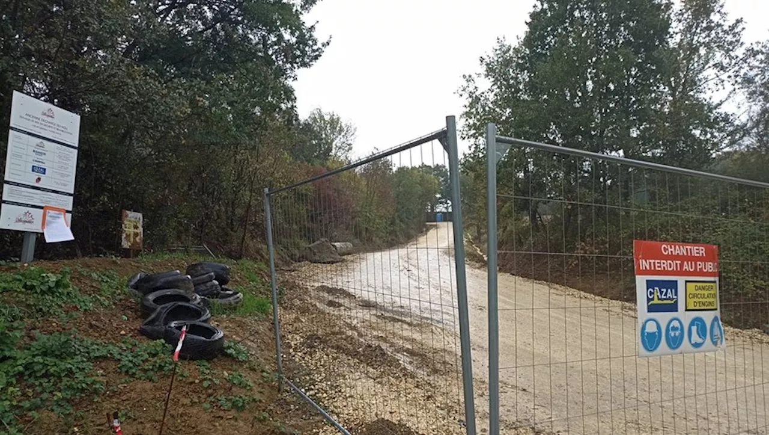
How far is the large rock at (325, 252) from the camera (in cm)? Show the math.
Edges: (305, 257), (342, 257)
True span ≈ 29.9 cm
Span in pixels = 342 - 305 = 37 px
Focal length ≈ 470 px
Depth = focal length · true span / span in pixels = 470 · 29.9 / 37 = 379.8 cm
